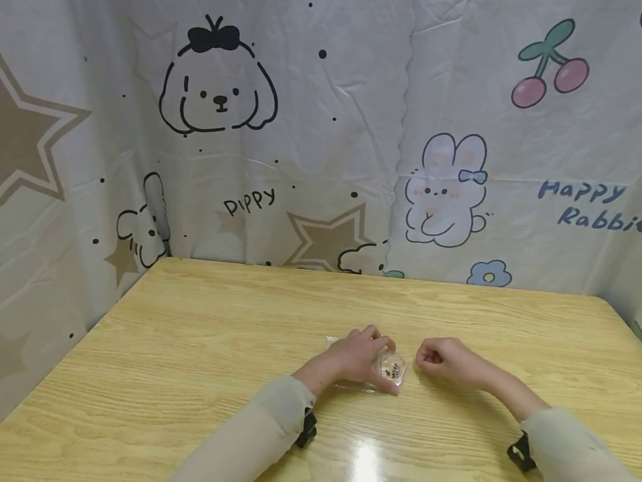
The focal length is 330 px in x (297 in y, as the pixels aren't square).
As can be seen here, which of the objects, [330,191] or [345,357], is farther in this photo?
[330,191]

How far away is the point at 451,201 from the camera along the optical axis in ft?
2.12

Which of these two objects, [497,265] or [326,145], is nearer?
[326,145]

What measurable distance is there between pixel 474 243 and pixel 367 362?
1.231 ft

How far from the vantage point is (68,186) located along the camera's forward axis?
0.53 m

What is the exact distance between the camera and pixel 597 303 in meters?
0.67

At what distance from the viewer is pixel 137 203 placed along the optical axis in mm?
698

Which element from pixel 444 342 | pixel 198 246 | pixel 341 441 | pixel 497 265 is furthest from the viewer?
pixel 198 246

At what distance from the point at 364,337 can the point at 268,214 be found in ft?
1.10

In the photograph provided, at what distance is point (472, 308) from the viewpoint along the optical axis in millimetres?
651

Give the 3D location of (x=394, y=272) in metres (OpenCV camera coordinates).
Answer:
(0.165, 0.080, 0.736)

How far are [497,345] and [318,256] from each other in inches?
15.55

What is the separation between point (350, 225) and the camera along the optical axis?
0.68 m

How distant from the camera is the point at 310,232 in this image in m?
0.70

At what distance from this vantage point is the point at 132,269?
2.315 feet

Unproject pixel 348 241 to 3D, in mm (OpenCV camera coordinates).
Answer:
(58, 0, 701)

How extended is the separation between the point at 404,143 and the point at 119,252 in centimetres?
59.0

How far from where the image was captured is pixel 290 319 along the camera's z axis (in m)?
0.63

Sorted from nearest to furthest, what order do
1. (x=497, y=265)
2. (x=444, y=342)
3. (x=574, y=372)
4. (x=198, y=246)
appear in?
(x=444, y=342) < (x=574, y=372) < (x=497, y=265) < (x=198, y=246)

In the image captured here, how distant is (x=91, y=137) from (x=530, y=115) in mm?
725

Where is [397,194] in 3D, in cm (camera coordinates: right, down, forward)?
(15.1, -10.1, 64.3)

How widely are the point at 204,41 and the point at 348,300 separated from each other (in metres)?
0.56
